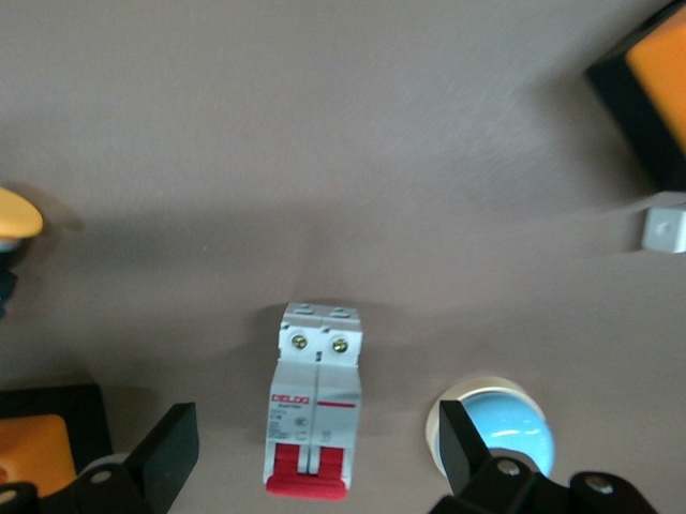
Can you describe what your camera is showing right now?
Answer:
A white circuit breaker with a red switch lies on a plain grey surface between my black gripper fingers, with a round blue-and-white object, black-and-orange objects and a few other partly visible items around it.
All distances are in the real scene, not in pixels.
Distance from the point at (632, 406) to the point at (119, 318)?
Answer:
about 11.5 in
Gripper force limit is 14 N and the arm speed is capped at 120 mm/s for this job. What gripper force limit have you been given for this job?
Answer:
14 N
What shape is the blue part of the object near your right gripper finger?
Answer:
Round
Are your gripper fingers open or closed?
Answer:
Open
